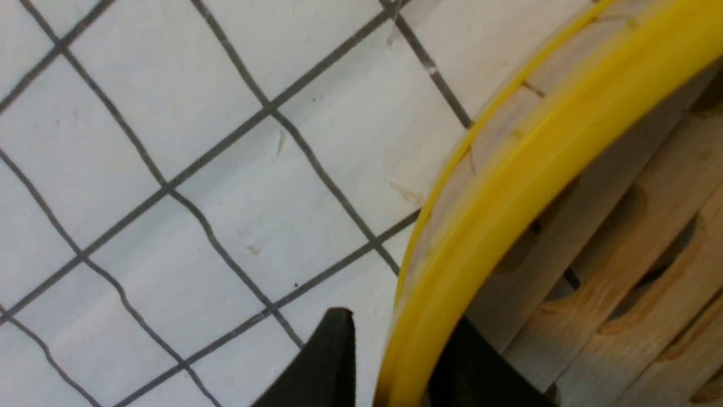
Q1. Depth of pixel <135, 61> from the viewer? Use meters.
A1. I'd say 0.139 meters.

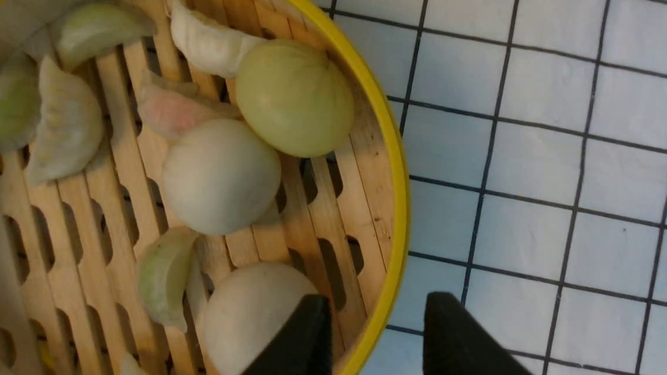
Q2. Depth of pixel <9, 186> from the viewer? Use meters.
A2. I'd say 0.262 meters.

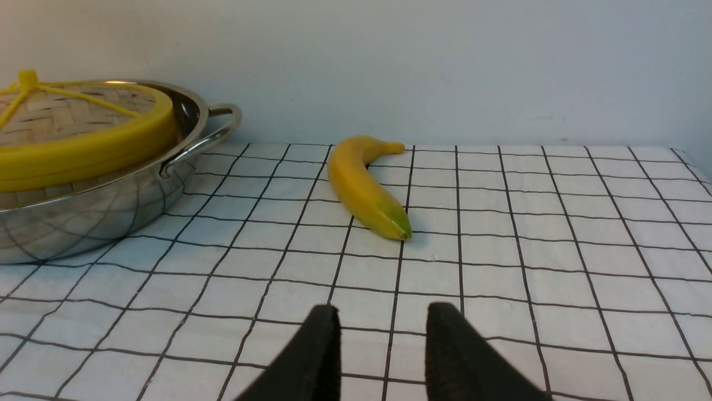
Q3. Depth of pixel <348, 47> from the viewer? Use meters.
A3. I'd say 0.542 meters.

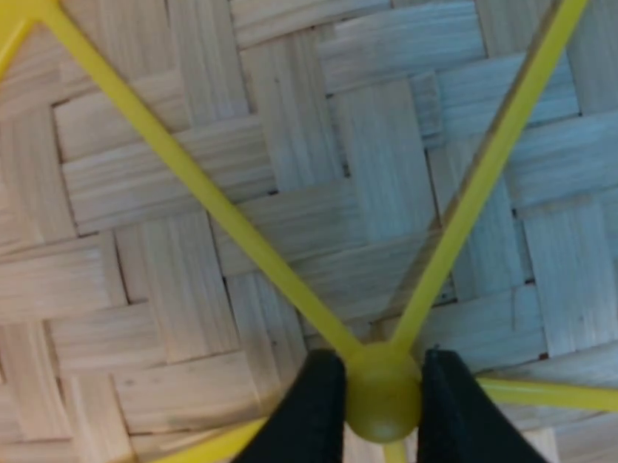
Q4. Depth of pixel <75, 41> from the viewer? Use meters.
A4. I'd say 0.131 meters.

